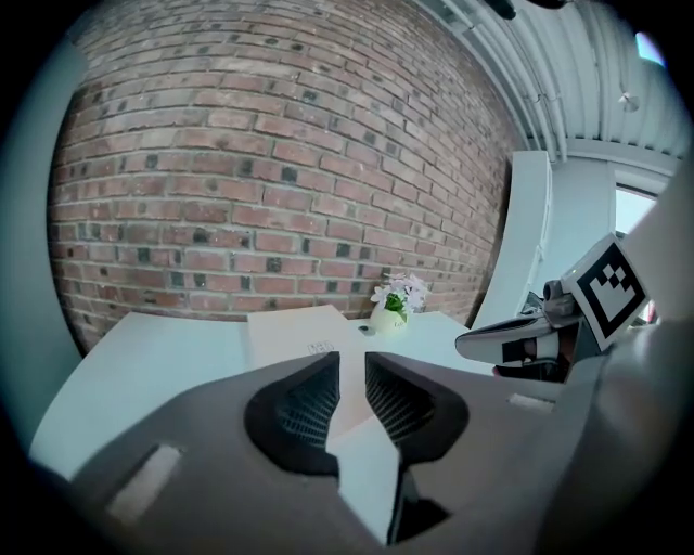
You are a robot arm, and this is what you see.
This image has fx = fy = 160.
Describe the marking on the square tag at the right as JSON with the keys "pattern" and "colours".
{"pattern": "blocky fiducial marker", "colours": ["black", "white"]}

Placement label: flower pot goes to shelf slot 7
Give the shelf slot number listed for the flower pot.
The flower pot goes to shelf slot 7.

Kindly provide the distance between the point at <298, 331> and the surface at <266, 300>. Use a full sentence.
A straight line from the point at <298, 331> to the surface at <266, 300> would be 0.156 m long.

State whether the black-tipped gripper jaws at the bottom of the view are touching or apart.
Slightly apart.

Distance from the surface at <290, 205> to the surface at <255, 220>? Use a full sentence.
Between the surface at <255, 220> and the surface at <290, 205>, the distance is 0.092 m.

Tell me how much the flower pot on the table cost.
Can't tell from the photo.

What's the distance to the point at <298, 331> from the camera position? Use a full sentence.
The image puts the point at <298, 331> at a depth of 0.339 m.

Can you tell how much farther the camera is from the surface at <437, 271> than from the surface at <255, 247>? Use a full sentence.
The depth of the surface at <437, 271> minus the depth of the surface at <255, 247> comes out to 0.331 m.

